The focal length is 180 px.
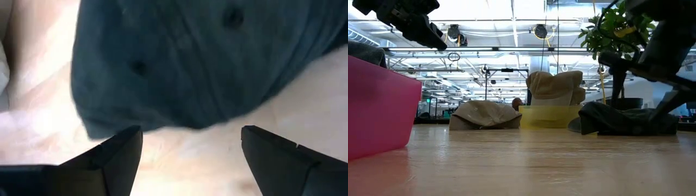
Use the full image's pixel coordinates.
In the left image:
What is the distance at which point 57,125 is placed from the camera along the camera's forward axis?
24.4 centimetres

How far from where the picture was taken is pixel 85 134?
0.218m

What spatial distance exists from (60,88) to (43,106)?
55mm

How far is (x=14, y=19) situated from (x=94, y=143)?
8.25 inches

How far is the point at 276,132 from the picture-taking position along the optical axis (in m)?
0.121

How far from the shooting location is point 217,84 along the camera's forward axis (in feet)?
0.397

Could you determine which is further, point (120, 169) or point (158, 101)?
point (158, 101)

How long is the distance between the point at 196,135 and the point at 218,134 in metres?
0.019

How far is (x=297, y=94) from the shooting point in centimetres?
11.2

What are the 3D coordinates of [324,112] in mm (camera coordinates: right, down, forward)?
(92, 8, 107)

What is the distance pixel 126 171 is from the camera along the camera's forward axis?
0.261ft

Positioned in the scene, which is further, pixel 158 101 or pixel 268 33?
pixel 158 101

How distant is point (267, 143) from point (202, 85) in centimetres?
5.9

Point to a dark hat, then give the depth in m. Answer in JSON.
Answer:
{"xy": [190, 60], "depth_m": 0.123}

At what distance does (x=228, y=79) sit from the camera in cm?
11.8

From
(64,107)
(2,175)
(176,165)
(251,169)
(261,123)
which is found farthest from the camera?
(64,107)

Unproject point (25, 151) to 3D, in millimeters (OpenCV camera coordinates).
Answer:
(-260, 91, 304)

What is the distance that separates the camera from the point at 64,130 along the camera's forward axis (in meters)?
0.237
